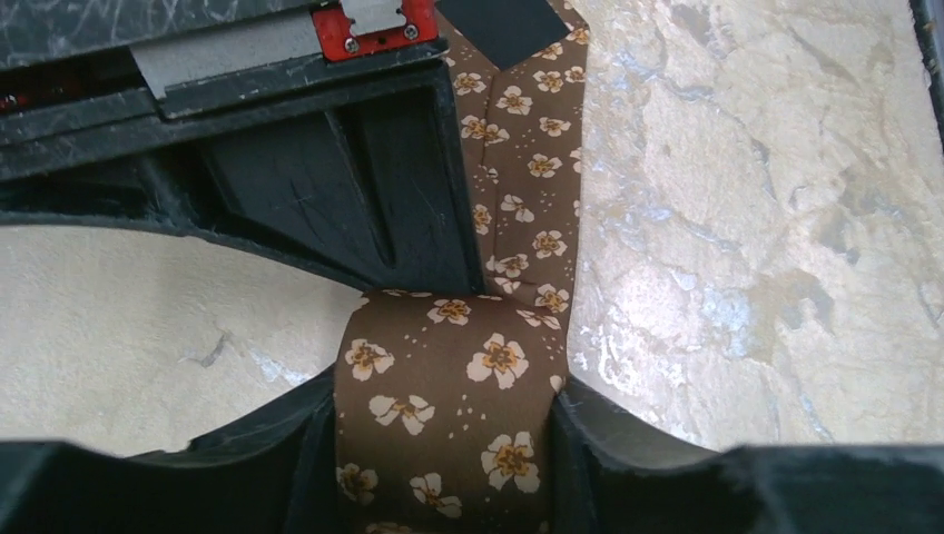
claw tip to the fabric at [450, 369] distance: 0.045m.
